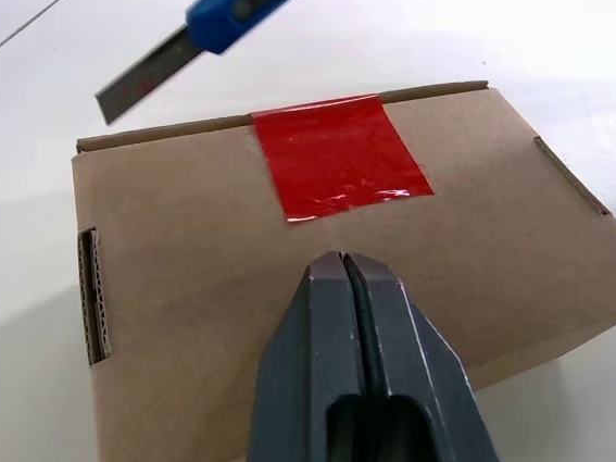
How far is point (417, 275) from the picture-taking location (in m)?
0.111

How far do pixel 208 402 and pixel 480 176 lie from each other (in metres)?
0.106

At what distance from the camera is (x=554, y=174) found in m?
0.141

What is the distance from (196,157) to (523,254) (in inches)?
3.95

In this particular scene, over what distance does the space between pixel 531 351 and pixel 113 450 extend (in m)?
0.095

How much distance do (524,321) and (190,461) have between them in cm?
8.3

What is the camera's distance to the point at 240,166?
5.18 inches

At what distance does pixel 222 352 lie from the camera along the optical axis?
3.66 inches

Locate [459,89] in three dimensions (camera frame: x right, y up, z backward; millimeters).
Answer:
(59, 56, -168)

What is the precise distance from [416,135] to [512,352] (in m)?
0.080

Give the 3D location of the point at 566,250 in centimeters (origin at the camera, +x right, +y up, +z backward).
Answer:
(7.4, -0.6, -12.1)

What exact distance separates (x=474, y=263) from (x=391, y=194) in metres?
0.032

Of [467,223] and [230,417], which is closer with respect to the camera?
[230,417]

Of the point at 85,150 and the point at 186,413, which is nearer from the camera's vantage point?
the point at 186,413

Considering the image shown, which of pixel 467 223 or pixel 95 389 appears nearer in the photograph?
pixel 95 389

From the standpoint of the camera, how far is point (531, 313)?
0.106m

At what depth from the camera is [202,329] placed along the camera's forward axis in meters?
0.097

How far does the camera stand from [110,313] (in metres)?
0.099

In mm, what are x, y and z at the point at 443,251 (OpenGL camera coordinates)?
(37, -6, -117)

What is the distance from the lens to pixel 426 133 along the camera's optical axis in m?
0.150

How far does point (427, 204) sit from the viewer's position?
128 mm
